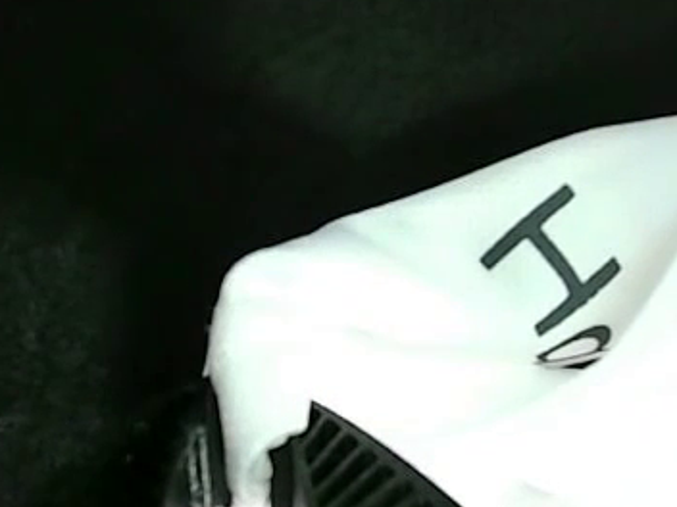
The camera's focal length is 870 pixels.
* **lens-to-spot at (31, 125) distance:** 16.4 cm
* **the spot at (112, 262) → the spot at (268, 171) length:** 3.5 cm
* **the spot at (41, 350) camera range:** 17.1 cm
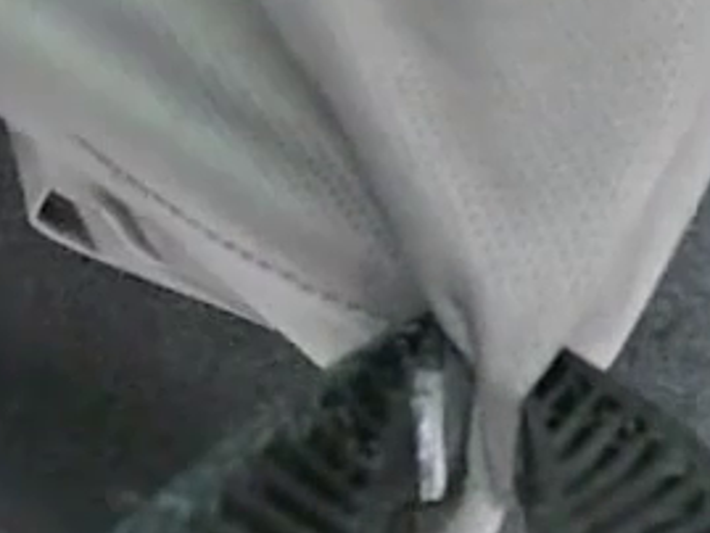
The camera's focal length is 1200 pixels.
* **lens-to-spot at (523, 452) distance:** 11.8 cm
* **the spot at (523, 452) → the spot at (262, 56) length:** 6.6 cm
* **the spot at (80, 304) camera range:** 23.1 cm
